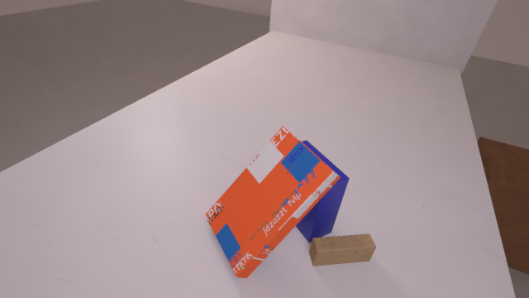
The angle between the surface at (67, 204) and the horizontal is 0 deg.
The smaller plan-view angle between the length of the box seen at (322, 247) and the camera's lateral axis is 8 deg.
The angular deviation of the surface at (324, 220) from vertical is 0 deg.
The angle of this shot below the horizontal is 36 deg.
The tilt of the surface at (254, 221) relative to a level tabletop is 46 deg.
